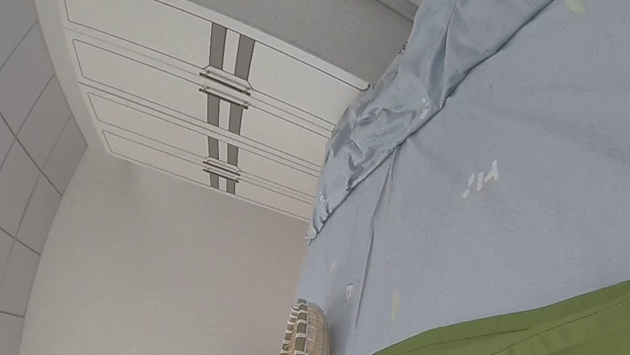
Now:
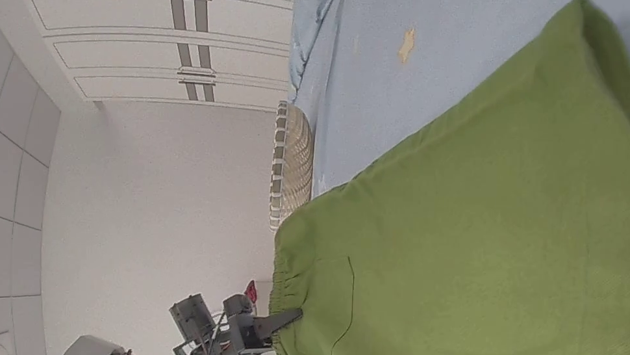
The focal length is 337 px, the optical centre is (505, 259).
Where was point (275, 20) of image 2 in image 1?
[308, 142]
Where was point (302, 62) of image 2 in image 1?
[326, 212]
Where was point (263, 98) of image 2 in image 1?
[284, 205]
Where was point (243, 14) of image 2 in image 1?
[277, 130]
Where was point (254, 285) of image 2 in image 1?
out of view
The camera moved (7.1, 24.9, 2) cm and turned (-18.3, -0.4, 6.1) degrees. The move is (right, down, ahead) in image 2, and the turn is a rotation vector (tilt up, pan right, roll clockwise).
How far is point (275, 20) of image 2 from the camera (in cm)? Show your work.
In image 1: (308, 142)
Lens distortion: too large to triangulate
Depth ≈ 121.0 cm
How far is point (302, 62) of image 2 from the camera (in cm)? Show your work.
In image 1: (326, 212)
Lens distortion: too large to triangulate
Depth ≈ 90.0 cm
